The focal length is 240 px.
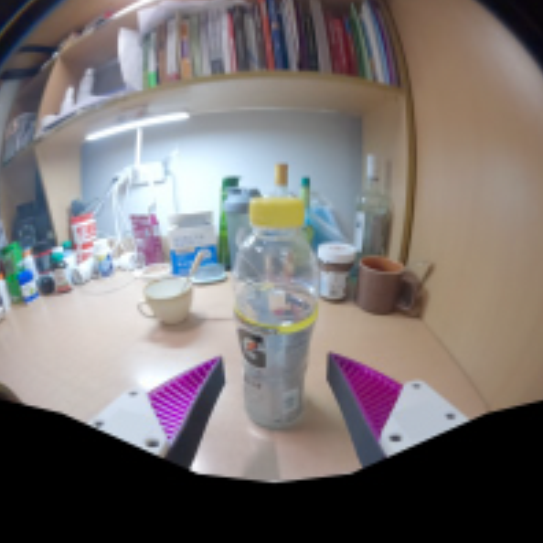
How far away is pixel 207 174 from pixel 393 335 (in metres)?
0.751

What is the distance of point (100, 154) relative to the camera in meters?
0.697

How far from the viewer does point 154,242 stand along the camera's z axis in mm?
651

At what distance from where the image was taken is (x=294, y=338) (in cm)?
18.2

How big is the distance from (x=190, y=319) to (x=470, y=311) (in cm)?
49.8

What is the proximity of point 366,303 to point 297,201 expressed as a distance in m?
0.364

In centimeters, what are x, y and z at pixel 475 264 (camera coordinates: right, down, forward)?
(31.6, -0.8, 26.7)

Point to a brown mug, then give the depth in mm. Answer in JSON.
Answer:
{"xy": [385, 283], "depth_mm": 427}

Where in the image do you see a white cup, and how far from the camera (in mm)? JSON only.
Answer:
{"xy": [168, 300], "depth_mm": 377}

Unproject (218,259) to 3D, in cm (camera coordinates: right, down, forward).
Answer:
(-14.9, -3.4, 65.6)

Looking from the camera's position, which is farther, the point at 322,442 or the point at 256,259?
the point at 322,442

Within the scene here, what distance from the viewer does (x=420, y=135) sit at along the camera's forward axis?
0.366 metres

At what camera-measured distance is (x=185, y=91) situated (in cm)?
37.9

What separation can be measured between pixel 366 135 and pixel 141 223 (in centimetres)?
73.3

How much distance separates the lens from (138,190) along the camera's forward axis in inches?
30.51

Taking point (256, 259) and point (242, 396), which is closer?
point (256, 259)

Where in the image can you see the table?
(78,371)

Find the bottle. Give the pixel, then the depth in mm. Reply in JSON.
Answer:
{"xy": [275, 311], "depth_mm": 170}

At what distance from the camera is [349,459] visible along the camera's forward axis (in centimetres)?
18.1

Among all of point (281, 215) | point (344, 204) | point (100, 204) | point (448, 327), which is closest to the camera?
point (281, 215)

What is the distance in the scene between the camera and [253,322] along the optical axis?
17.7 centimetres
